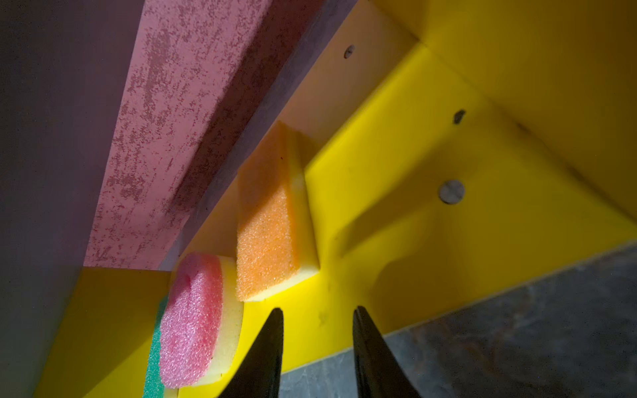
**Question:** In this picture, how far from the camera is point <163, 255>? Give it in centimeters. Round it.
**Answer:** 61

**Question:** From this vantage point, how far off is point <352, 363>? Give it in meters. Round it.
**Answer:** 0.12

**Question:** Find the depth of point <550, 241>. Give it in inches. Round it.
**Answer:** 3

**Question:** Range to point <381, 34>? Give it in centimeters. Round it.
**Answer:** 15

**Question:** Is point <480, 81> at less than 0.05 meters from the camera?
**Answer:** no

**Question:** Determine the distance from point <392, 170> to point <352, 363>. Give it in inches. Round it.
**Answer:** 4

